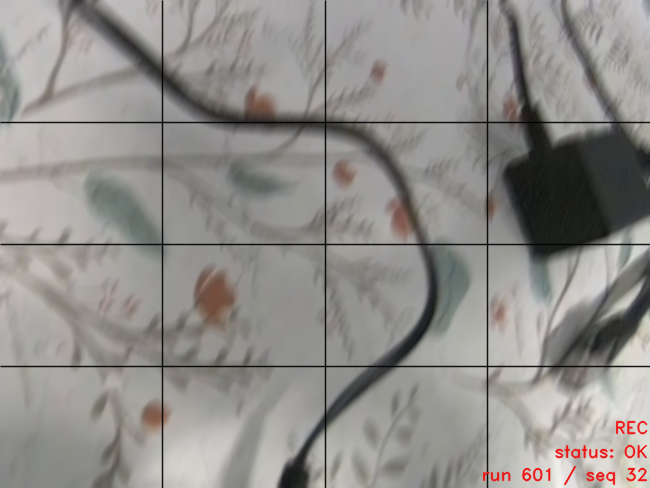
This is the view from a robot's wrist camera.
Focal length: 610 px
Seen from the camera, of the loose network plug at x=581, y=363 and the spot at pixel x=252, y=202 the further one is the loose network plug at x=581, y=363.
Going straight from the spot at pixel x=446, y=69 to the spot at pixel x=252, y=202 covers 11.7 cm.
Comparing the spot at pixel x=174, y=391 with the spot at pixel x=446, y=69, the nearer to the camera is the spot at pixel x=174, y=391.
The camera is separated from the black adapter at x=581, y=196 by 23.5 cm.
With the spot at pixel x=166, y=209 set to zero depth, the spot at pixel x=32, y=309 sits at -3.0 cm.
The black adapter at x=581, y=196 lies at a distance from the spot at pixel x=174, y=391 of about 16.6 cm.
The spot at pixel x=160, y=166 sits 13.6 cm from the camera.
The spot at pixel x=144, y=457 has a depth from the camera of 11.3 cm.
